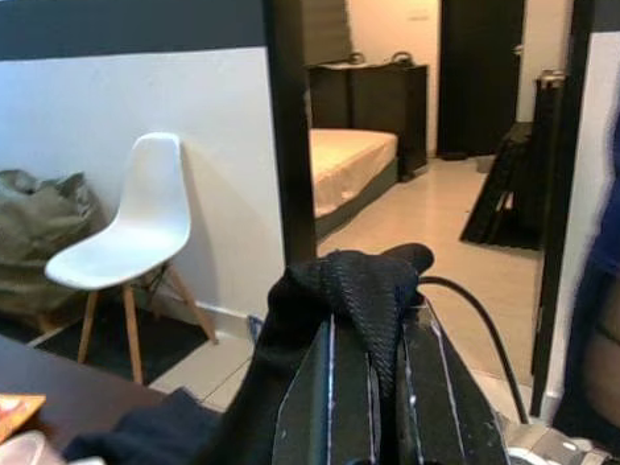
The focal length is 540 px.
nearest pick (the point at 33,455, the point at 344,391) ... The point at 344,391.
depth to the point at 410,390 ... 74 mm.
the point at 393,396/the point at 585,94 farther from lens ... The point at 585,94.
